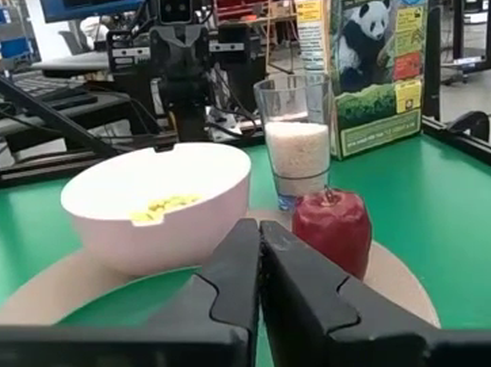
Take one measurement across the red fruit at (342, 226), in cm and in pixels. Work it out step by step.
Actual size ≈ 6.6 cm
Edges: (301, 197), (369, 246)
Apparent size = √((369 - 301)² + (246 - 197)²) = 84 px
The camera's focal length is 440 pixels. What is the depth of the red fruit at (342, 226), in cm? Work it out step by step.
Depth = focal length × actual size / apparent size = 440 × 6.6 / 84 = 34.6 cm
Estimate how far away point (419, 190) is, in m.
0.52
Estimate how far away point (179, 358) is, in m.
0.03
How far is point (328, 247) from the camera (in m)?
0.34
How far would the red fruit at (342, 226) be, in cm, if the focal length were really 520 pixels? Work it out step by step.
Depth = focal length × actual size / apparent size = 520 × 6.6 / 84 = 40.9 cm
